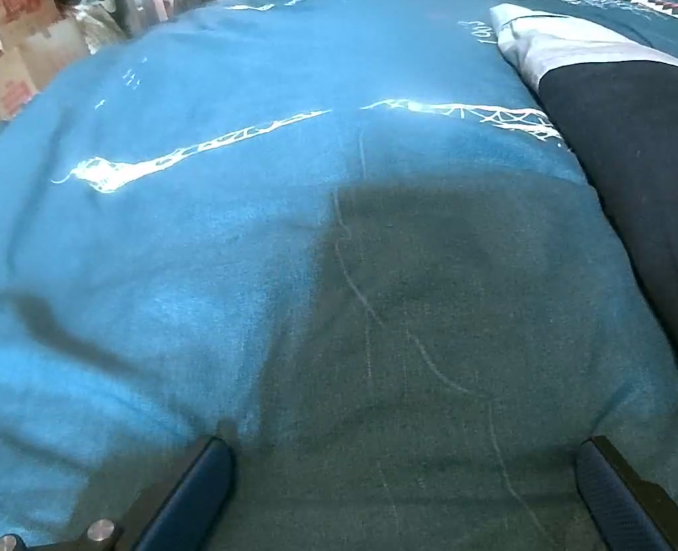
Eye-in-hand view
What depth would a depth sensor at the camera report for the bedspread at <109, 254>? Answer: 17.4 cm
depth of the teal printed bed cover at <209, 254> Answer: 16.0 cm
Find the distance between point <370, 447> and the camera. Answer: 10.4 cm
